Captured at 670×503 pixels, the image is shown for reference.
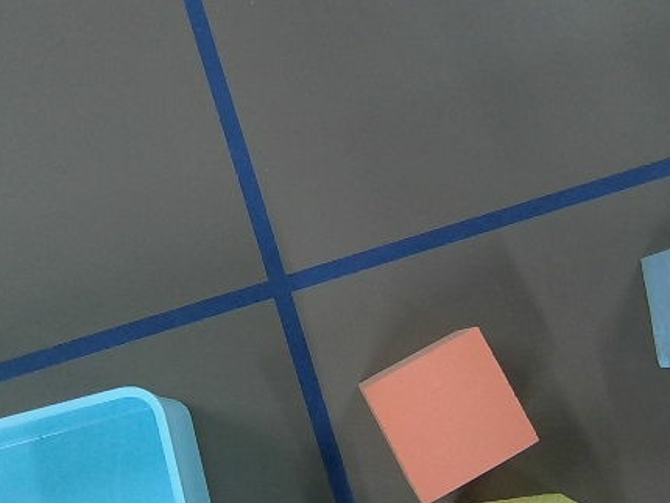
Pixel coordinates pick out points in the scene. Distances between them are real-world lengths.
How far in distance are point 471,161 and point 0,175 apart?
0.263 metres

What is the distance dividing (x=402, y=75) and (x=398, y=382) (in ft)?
0.597

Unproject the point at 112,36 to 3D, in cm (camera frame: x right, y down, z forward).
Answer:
(-12.7, -12.3, 41.6)

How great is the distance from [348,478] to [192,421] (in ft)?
0.291

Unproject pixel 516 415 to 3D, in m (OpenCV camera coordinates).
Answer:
(0.084, 0.076, 0.334)

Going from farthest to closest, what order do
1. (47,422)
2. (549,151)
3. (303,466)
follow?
1. (549,151)
2. (303,466)
3. (47,422)

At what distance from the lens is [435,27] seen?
1.384 feet

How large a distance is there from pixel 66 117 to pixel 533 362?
11.58 inches

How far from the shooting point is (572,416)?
1.288 ft

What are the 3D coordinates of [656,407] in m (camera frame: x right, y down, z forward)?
(0.177, 0.086, 0.394)

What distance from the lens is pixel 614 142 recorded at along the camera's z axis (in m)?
0.415

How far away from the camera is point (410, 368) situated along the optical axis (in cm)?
33.6

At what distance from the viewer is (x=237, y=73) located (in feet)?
1.362

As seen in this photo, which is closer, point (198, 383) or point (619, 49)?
point (198, 383)

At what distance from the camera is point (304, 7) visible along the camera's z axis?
42.2 centimetres

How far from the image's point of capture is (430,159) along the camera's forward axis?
0.411 metres

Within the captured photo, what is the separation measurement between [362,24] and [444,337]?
0.186 m

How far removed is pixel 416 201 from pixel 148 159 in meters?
0.152

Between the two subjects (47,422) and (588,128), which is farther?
(588,128)

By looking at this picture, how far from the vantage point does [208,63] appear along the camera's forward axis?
41.6 cm

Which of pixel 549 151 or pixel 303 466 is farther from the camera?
pixel 549 151

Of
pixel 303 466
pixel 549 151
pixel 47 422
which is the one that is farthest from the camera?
pixel 549 151

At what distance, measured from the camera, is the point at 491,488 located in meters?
0.386
